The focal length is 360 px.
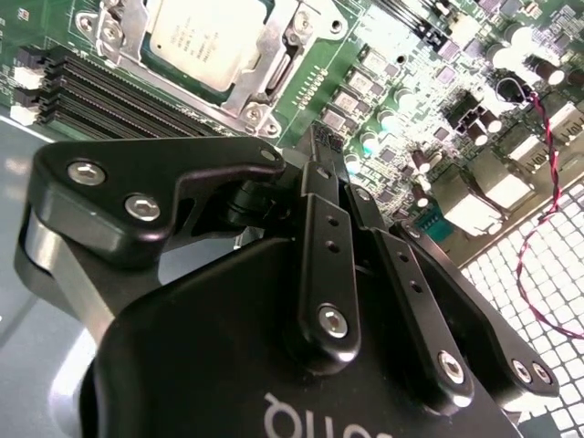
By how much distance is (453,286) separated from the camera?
0.11 metres

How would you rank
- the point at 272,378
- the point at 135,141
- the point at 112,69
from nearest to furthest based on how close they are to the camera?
1. the point at 272,378
2. the point at 135,141
3. the point at 112,69

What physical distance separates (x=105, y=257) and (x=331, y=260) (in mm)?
48

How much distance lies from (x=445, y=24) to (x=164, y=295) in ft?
0.48

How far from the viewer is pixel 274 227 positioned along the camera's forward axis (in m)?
0.12

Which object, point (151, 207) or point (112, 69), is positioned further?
point (112, 69)

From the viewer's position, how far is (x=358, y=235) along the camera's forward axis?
114 mm

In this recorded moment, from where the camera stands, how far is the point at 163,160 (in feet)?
0.29

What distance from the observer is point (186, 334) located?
0.06 m

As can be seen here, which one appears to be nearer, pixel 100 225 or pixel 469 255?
pixel 100 225

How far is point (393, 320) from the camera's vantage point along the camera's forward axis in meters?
0.09

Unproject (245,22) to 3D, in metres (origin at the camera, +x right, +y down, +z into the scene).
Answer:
(-0.018, -0.082, 0.151)

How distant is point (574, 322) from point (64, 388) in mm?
184

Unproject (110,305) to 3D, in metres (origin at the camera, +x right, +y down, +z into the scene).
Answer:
(-0.033, 0.016, 0.066)

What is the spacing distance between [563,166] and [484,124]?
3.9 centimetres

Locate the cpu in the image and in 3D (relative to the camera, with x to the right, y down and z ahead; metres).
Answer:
[208,37], at (-0.035, -0.078, 0.155)

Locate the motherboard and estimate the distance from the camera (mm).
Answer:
[401,55], 162 mm

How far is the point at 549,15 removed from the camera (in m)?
0.15

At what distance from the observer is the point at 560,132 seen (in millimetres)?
164
